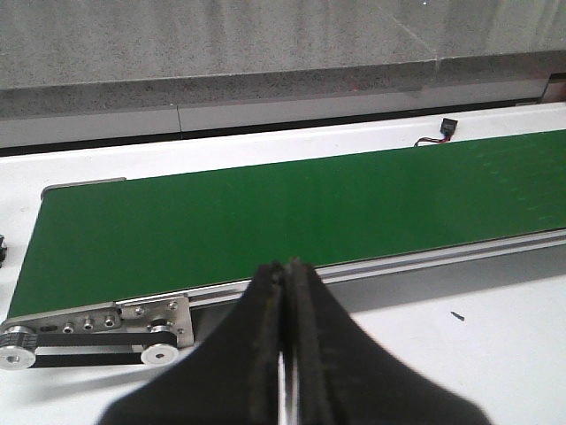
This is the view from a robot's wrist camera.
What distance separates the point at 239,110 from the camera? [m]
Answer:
0.621 m
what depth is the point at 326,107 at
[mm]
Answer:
651 mm
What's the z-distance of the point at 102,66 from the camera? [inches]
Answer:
22.7 in
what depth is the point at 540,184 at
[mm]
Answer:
444 mm
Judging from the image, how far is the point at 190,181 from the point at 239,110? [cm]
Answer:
21.4 cm
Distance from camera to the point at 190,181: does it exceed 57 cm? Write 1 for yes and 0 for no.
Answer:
0
